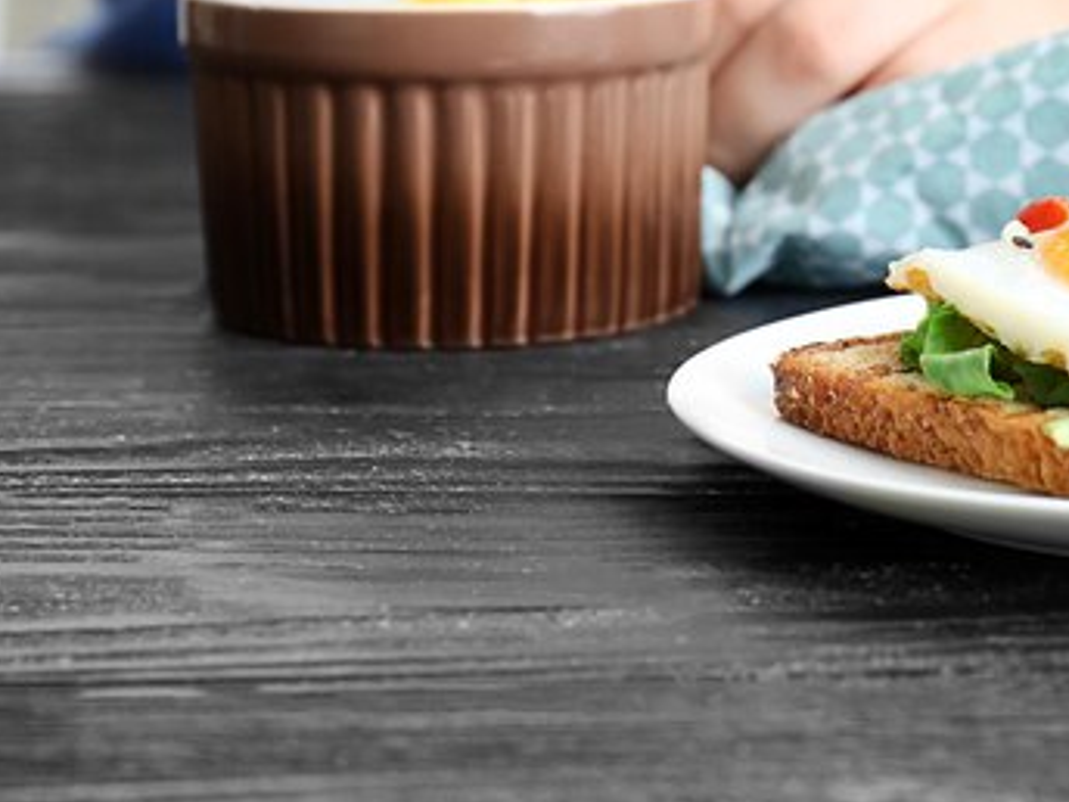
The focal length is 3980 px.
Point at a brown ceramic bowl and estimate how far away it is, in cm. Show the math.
Position in the image: (449, 153)
Opposite edges: (200, 153), (703, 153)
Size in the image = 703 - 200 = 503 px
Real size ≈ 9.9 cm
Distance = focal length · real size / size in the image = 3980 · 9.9 / 503 = 78.3 cm
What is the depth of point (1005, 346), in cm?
64.2
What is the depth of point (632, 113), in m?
0.791
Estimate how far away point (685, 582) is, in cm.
60.0
